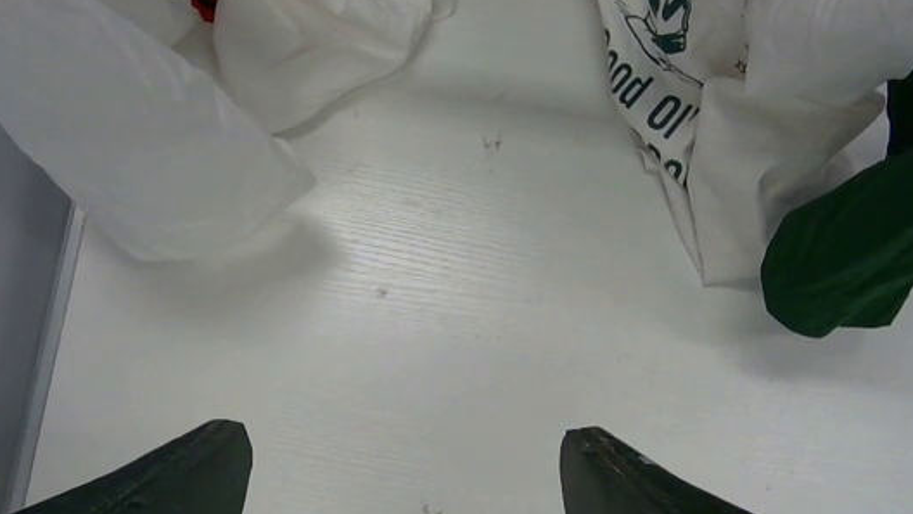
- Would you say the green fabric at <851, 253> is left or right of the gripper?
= right
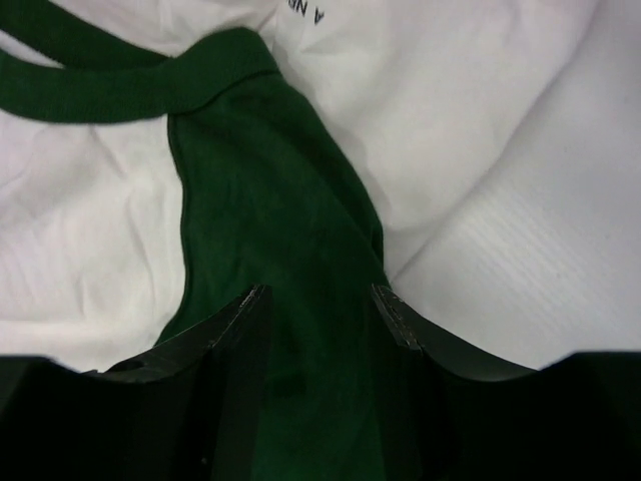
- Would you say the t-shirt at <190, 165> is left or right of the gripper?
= left
